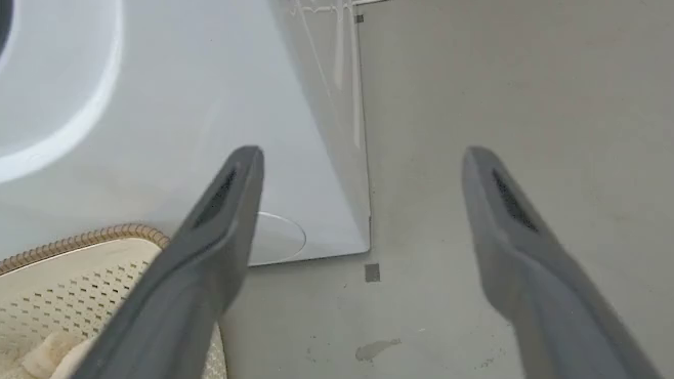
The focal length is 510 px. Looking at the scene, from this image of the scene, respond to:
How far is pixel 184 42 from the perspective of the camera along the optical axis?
30.1 centimetres

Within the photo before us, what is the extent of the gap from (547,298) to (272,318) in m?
0.506

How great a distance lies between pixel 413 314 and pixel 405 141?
8.98 inches

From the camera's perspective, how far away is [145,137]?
1.232 ft

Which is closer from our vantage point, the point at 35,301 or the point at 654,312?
the point at 654,312

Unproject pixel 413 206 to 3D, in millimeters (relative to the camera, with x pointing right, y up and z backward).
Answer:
(90, -19, -596)

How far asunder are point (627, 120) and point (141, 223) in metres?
0.555

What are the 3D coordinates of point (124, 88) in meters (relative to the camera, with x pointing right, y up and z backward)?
(-0.143, 0.068, -0.333)

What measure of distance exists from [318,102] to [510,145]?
334 millimetres

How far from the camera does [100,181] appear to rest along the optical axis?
16.57 inches

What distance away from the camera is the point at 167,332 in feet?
0.233

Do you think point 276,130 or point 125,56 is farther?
point 276,130

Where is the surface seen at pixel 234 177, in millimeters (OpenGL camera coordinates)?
(-21, 3, -101)

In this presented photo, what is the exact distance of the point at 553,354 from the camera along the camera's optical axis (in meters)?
0.071

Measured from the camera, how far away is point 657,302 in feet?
1.555

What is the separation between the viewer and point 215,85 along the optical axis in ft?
1.086

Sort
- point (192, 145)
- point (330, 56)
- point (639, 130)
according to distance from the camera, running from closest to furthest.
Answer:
point (192, 145)
point (330, 56)
point (639, 130)

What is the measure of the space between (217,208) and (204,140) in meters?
0.297

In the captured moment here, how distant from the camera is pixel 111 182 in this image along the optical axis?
42.1 centimetres

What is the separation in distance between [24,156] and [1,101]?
0.181 ft

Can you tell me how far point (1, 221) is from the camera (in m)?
0.472

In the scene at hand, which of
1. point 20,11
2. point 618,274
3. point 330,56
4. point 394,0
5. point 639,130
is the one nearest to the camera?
point 20,11
